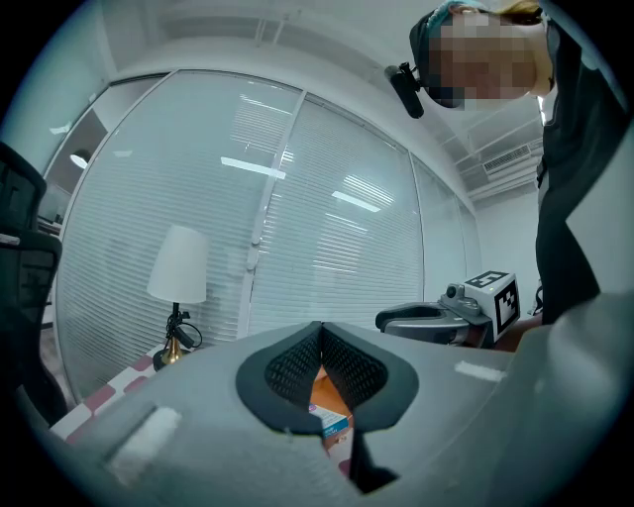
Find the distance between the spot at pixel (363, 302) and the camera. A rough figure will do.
Around 0.71 m
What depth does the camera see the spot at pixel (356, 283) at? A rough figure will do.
Around 0.71 m
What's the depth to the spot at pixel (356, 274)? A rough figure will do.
Around 0.72 m
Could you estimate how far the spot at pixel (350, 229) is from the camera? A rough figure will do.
Around 0.75 m
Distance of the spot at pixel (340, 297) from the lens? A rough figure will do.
Around 0.66 m
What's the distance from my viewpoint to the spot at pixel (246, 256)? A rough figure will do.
Around 0.53 m
